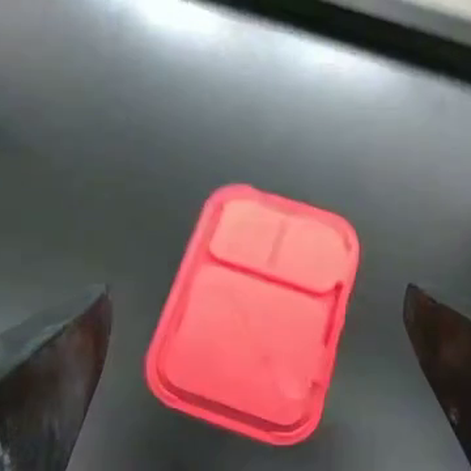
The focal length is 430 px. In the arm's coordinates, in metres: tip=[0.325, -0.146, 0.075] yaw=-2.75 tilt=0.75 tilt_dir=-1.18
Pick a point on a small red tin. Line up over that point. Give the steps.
Small red tin: pixel (254, 310)
Where the gripper would land: (265, 310)
Error right in the picture ≈ -0.003 m
Error up in the picture ≈ 0.000 m
Picture right, in the arm's axes = (cos(yaw), sin(yaw)) = (cos(-2.75), sin(-2.75)) = (-0.924, -0.382)
Picture up, in the arm's axes = (-sin(yaw), cos(yaw)) = (0.382, -0.924)
Move = error right × picture right + error up × picture up = -0.003 × (-0.924, -0.382) + 0.000 × (0.382, -0.924) = (0.003, 0.001) m
Target = tip + move = (0.325, -0.146) + (0.003, 0.001) = (0.328, -0.145) m
Length of the move = √(0.003² + 0.001²) = 0.003 m
Already lined up (within 0.02 m)? 0.003 < 0.02, so yes
